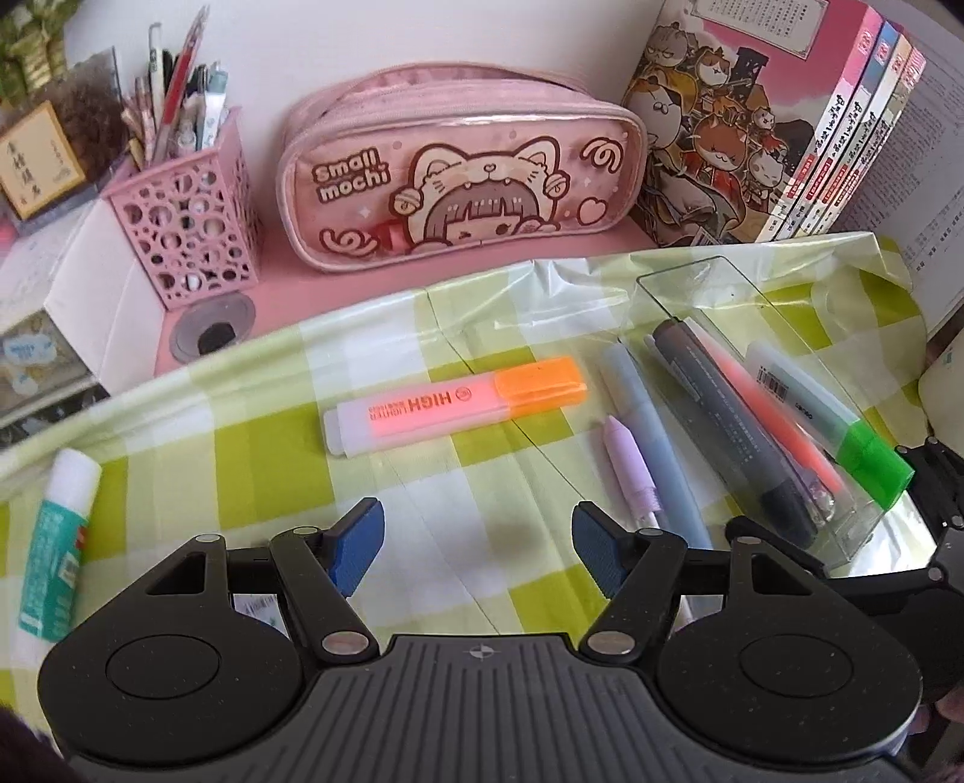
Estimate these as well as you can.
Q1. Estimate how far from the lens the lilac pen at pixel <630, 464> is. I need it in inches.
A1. 7.3 in.

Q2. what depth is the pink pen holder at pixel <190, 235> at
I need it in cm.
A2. Its depth is about 20.6 cm.

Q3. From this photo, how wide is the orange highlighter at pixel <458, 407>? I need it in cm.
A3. Close to 2.3 cm.

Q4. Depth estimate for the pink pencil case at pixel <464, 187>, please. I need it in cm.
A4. 22.3 cm, roughly.

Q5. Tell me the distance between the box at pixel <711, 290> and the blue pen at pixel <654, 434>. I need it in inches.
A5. ~4.5 in

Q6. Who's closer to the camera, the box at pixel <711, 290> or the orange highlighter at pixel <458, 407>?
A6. The orange highlighter is in front.

